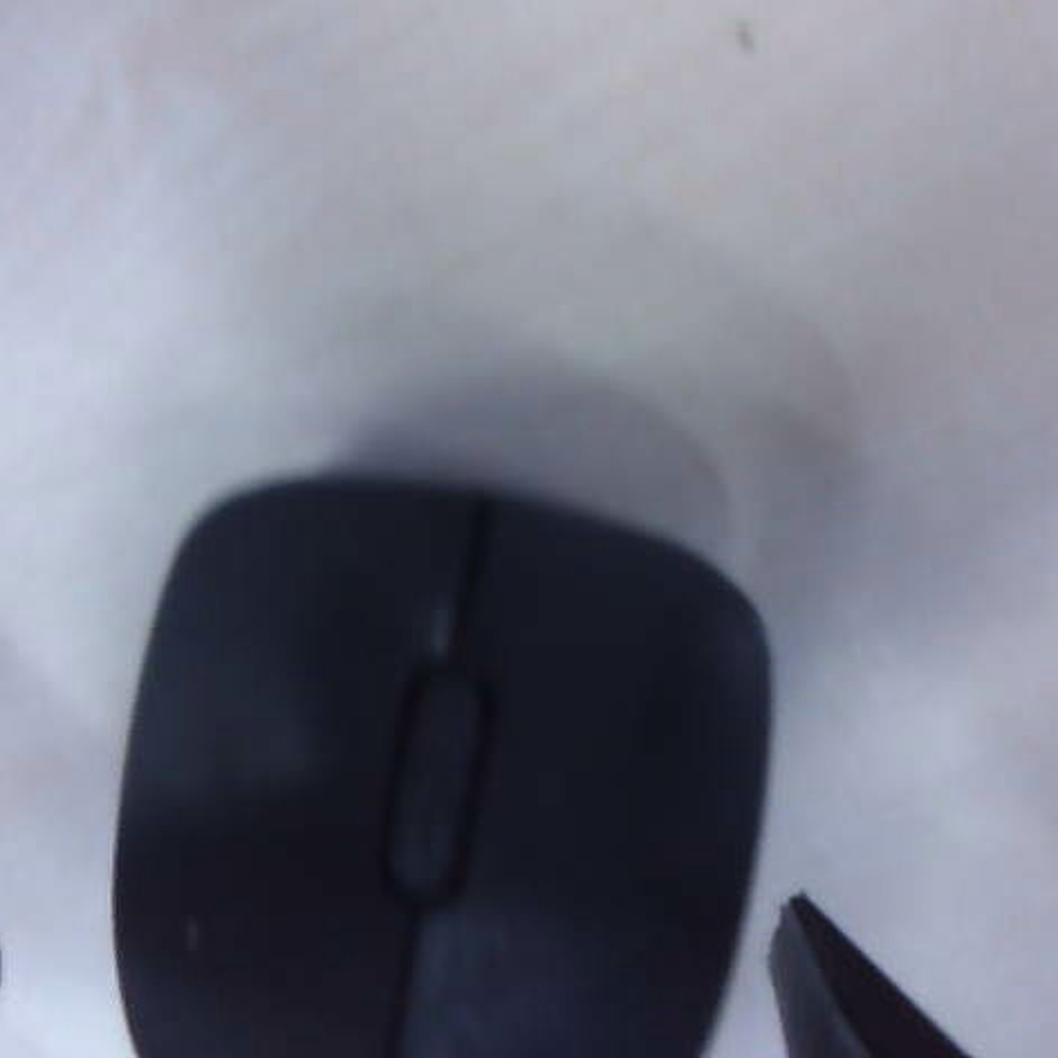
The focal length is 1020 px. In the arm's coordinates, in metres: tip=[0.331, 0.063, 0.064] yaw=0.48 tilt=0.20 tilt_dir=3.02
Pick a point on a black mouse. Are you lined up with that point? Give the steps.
Black mouse: at (438, 769)
Going straight down, the gripper lands at: (383, 913)
Gap right in the picture: about 0.005 m
Gap up in the picture: about 0.014 m
Picture right, in the arm's axes = (cos(yaw), sin(yaw)) = (cos(0.48), sin(0.48)) = (0.887, 0.462)
Picture up, in the arm's axes = (-sin(yaw), cos(yaw)) = (-0.462, 0.887)
Move = gap right * picture right + gap up * picture up = 0.005 * (0.887, 0.462) + 0.014 * (-0.462, 0.887) = (-0.002, 0.015) m
Goal = tip + move = (0.331, 0.063) + (-0.002, 0.015) = (0.329, 0.078) m
Length of the move = sqrt((-0.002)^2 + 0.015^2) = 0.015 m
Lined up (within 0.02 m)? 0.015 < 0.02, so yes
